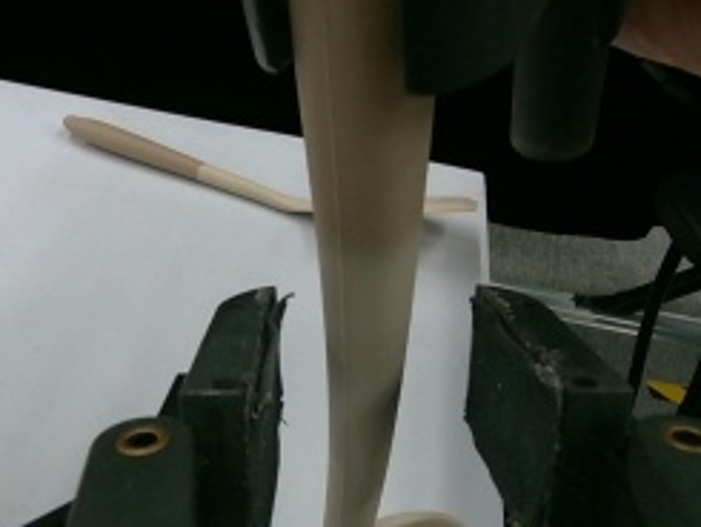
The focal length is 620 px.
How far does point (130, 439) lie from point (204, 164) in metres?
0.392

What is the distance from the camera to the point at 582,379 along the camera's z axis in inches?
2.98

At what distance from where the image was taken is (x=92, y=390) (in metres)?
0.307

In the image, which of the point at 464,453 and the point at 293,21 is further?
the point at 464,453

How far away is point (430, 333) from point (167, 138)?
25.7cm

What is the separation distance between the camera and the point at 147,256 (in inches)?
15.17

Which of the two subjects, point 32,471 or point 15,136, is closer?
point 32,471

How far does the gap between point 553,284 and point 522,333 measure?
53.47 inches

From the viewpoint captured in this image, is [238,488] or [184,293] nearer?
[238,488]

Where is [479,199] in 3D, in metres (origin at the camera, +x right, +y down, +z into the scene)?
(0.097, -0.048, 0.477)

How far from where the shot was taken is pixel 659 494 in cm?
6.2

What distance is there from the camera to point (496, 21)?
0.063 metres

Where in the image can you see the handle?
(361, 236)

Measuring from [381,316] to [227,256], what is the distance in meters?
0.322

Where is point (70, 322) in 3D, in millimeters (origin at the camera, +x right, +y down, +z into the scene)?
(-155, 33, 336)

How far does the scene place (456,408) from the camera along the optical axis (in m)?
0.331

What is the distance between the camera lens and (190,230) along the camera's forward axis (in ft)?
1.337

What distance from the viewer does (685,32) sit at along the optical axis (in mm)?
187
